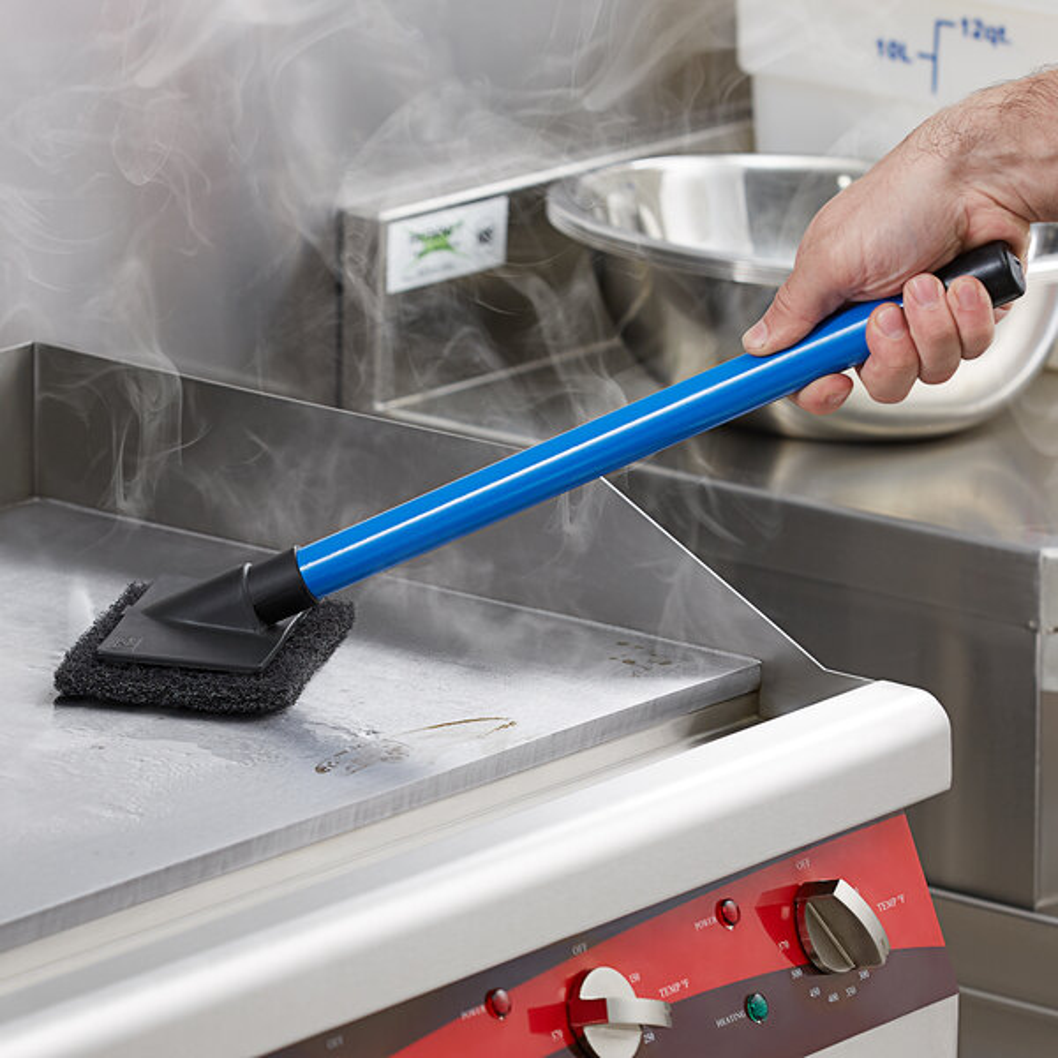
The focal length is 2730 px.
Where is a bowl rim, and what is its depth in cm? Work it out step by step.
Location: (674, 253)
Opposite edges: (554, 224), (868, 168)
Apparent size = √((868 - 554)² + (224 - 168)²) = 319 px
Actual size ≈ 19.1 cm
Distance from the camera = focal length · actual size / apparent size = 2730 · 19.1 / 319 = 163.5 cm
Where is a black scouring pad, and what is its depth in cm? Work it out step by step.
Location: (200, 679)
Opposite edges: (55, 679), (334, 651)
Apparent size = √((334 - 55)² + (679 - 651)²) = 280 px
Actual size ≈ 12.6 cm
Distance from the camera = focal length · actual size / apparent size = 2730 · 12.6 / 280 = 122.8 cm
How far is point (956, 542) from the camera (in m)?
1.516
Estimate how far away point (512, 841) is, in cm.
108.9
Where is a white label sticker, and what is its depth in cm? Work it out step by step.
Location: (447, 244)
Opposite edges: (387, 268), (506, 219)
Apparent size = √((506 - 387)² + (268 - 219)²) = 129 px
Actual size ≈ 8.4 cm
Distance from the camera = focal length · actual size / apparent size = 2730 · 8.4 / 129 = 177.8 cm
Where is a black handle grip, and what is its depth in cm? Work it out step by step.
Location: (988, 270)
Opposite edges: (947, 263), (1023, 279)
Apparent size = √((1023 - 947)² + (279 - 263)²) = 78 px
Actual size ≈ 3.5 cm
Distance from the camera = focal length · actual size / apparent size = 2730 · 3.5 / 78 = 122.5 cm
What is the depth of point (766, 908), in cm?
116.7
